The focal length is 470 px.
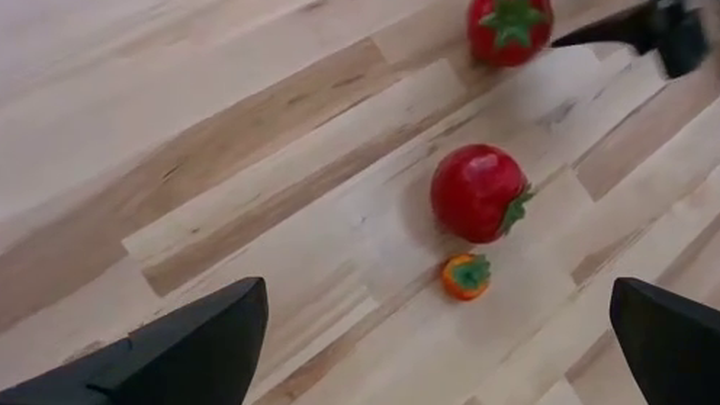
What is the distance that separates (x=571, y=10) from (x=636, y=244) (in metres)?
0.231

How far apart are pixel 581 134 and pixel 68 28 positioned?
406 mm

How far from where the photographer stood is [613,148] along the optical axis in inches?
16.53

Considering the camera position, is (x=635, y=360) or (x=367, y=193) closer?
(x=635, y=360)

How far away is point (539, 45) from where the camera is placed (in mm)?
365

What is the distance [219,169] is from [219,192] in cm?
1.6

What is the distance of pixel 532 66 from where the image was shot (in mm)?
417

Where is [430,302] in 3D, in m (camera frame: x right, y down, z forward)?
(0.053, 0.075, 0.348)

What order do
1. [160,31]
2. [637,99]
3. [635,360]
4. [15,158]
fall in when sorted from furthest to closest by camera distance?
[637,99], [160,31], [15,158], [635,360]

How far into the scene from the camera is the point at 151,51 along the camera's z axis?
341mm

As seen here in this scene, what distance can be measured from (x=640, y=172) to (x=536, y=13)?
0.614ft

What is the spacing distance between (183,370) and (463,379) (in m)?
0.305

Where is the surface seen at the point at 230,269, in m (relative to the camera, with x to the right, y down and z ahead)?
(-0.086, 0.045, 0.321)

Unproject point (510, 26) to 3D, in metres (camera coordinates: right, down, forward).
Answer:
(0.117, -0.136, 0.359)

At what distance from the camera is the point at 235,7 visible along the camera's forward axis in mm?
362

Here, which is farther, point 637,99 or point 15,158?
point 637,99

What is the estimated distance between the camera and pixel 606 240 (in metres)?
0.397

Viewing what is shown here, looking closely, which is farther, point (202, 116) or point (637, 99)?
point (637, 99)

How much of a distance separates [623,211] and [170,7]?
0.405 m

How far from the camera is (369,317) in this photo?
335 mm

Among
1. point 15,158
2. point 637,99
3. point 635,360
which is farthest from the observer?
point 637,99

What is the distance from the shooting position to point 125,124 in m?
0.326

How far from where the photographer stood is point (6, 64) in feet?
1.043
